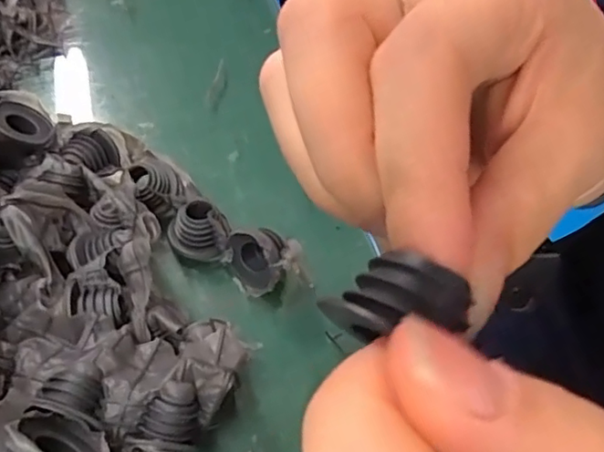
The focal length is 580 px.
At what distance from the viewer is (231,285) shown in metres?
0.26

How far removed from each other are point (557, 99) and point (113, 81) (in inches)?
10.33

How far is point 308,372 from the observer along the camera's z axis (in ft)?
0.75

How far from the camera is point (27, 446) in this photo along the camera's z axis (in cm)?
15.0

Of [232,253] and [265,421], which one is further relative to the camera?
[232,253]

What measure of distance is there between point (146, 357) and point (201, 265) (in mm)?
61

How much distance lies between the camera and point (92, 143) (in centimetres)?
26.9

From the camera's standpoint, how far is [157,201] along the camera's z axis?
26.9 centimetres

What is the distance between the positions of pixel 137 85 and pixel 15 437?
223 millimetres

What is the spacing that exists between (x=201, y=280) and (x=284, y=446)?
0.267 ft

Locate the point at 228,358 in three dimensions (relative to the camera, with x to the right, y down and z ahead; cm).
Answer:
(-2.6, 4.7, 20.8)

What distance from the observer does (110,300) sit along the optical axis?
8.55 inches

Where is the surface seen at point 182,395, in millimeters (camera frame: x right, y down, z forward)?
(-40, 56, 194)

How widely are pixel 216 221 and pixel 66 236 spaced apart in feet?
0.21

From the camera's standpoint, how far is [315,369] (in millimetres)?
230

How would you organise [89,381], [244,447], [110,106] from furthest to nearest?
[110,106] > [244,447] > [89,381]

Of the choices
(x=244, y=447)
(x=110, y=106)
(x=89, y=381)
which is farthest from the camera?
(x=110, y=106)

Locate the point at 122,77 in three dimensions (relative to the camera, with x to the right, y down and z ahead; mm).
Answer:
(-102, -84, 329)

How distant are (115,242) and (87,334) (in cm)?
3.7

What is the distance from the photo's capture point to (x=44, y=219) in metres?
0.23

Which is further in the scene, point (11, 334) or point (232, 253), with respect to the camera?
point (232, 253)

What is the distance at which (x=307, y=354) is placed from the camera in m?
0.23

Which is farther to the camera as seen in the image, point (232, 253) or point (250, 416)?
point (232, 253)
